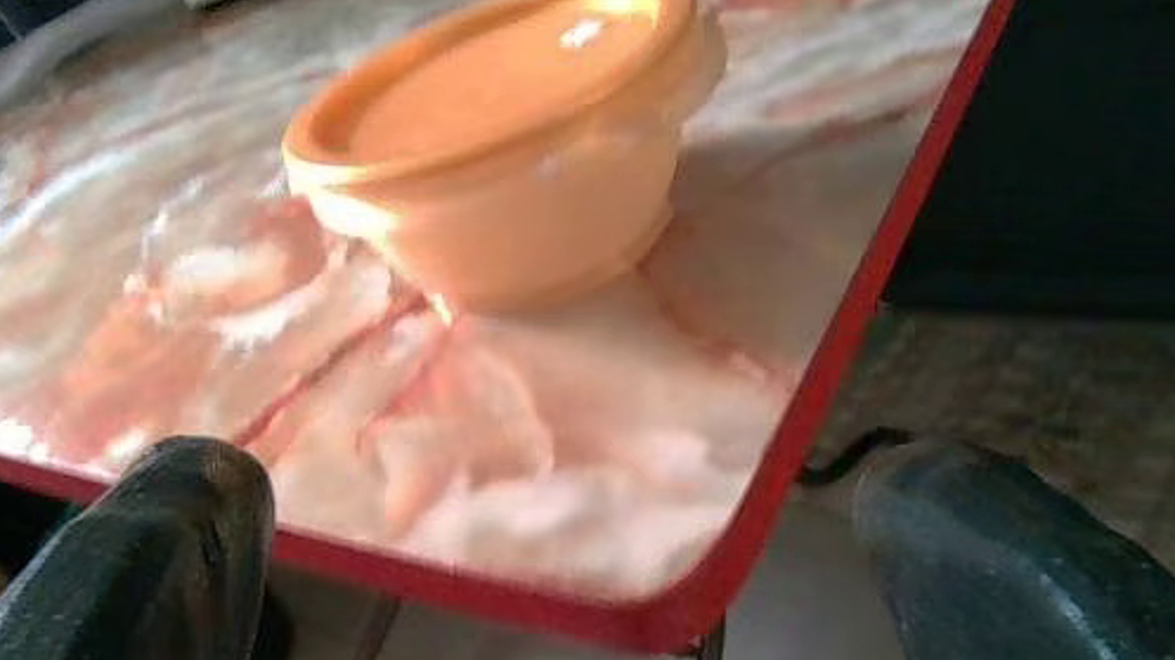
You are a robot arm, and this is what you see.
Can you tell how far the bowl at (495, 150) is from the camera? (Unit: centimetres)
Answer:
Roughly 22.1 centimetres from the viewpoint.
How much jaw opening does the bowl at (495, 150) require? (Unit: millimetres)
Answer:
Roughly 110 millimetres.
